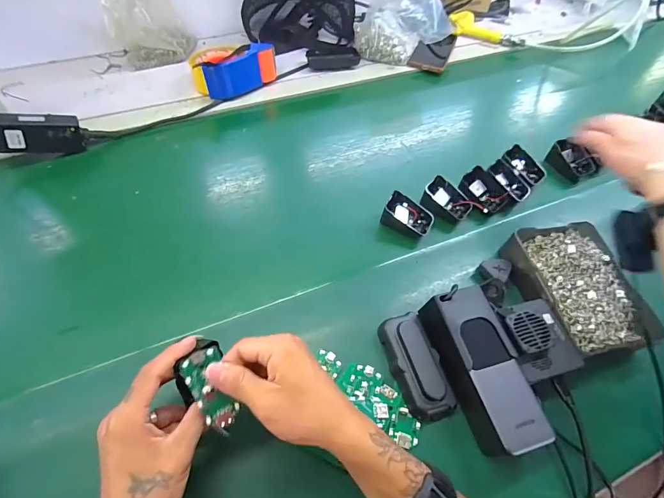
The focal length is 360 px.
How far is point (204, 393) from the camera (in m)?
0.30
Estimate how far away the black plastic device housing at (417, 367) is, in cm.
39.0
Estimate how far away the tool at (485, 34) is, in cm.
83.8
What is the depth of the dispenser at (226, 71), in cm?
68.3
